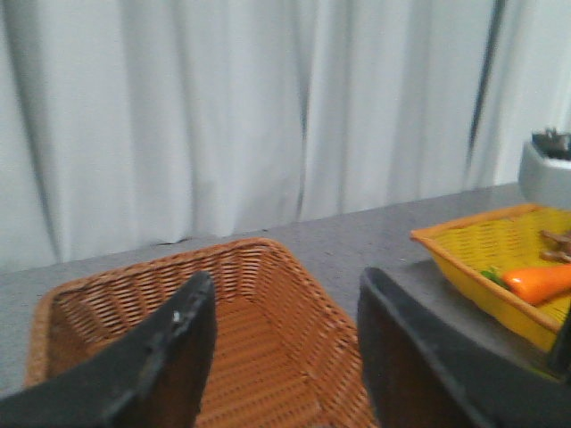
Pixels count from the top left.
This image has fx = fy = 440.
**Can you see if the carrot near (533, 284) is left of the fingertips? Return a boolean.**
False

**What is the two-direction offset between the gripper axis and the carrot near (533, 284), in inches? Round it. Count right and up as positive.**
10, -7

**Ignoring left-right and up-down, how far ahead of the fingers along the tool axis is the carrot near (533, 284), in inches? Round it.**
12

